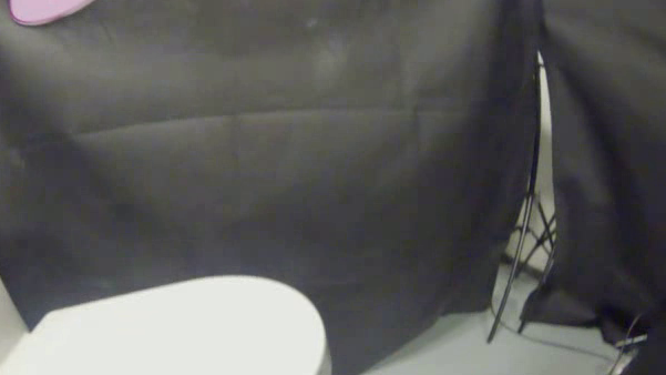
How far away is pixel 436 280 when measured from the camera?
82.9 centimetres

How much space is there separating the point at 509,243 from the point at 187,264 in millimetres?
883

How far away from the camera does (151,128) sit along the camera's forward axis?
62.7 centimetres

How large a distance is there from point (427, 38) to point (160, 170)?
0.630m

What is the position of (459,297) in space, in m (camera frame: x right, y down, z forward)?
(0.354, 0.325, 0.908)

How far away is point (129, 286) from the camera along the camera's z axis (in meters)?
0.662

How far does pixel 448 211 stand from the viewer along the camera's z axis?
0.788 metres

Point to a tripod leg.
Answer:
[508,284]

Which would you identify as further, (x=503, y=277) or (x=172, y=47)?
(x=503, y=277)

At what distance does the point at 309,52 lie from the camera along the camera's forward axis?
2.200 feet

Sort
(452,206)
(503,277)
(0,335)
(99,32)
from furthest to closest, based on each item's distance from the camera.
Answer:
(503,277)
(452,206)
(99,32)
(0,335)

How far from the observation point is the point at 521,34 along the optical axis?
2.575ft

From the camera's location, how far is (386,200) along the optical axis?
2.440 feet

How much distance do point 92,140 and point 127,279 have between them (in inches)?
13.60

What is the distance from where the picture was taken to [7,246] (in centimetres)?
57.5

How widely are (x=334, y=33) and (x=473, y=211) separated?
0.537 meters

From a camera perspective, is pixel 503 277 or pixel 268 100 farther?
pixel 503 277

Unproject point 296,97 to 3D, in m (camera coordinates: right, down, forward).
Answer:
(-0.064, -0.201, 0.677)
